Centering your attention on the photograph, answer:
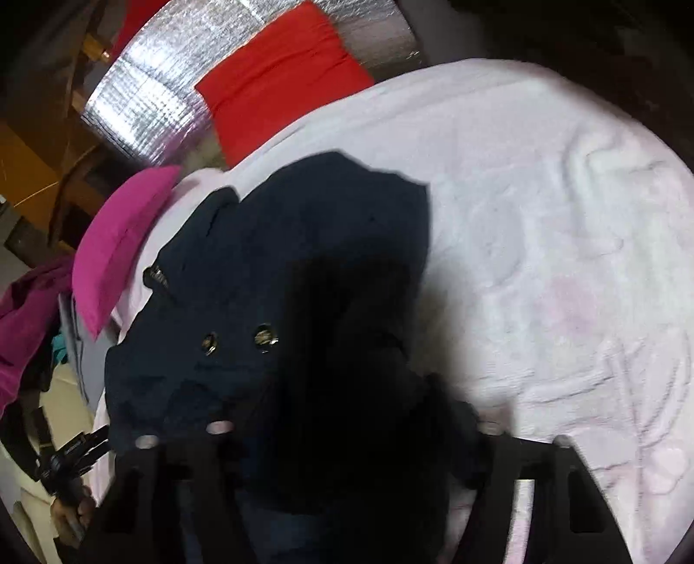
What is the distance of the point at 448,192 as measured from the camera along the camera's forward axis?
6.88 inches

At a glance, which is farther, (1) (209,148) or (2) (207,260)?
(1) (209,148)

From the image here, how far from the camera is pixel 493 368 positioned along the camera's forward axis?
0.388 ft

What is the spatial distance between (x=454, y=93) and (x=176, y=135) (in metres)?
0.855

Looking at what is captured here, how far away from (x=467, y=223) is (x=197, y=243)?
272 mm

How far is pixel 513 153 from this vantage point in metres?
0.163

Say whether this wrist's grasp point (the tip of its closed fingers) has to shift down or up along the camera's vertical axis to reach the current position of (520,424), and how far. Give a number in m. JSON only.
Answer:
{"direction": "down", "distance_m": 0.022}

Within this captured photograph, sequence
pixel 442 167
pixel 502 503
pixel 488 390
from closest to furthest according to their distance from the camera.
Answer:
pixel 502 503
pixel 488 390
pixel 442 167

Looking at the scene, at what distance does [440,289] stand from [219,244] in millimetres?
203

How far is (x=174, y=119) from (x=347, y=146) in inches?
29.81

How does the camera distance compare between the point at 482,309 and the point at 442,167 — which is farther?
the point at 442,167

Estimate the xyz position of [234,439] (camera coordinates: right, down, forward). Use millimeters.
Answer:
(-35, 41, 68)

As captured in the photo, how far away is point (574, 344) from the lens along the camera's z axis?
0.099 metres

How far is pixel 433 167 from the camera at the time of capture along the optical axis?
0.638 feet

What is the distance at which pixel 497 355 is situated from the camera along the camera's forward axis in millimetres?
120

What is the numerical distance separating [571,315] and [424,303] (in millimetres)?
86

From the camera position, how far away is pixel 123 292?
46.5 cm

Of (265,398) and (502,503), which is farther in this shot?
(265,398)

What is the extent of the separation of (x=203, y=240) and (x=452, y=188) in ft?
0.836

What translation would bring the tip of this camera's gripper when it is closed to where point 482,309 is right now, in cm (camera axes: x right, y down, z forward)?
(7.1, -3.4, 0.3)

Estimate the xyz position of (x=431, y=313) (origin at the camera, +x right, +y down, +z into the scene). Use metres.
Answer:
(0.045, 0.005, 0.144)

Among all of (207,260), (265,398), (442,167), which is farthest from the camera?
(207,260)

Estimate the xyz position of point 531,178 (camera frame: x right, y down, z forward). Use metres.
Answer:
(0.132, -0.092, 0.146)

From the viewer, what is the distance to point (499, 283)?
0.437 feet

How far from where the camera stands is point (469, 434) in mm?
70

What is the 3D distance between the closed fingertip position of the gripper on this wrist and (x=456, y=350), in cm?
5.5

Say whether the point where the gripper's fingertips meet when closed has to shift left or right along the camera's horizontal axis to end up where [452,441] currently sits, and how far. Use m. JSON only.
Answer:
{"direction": "right", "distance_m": 0.030}
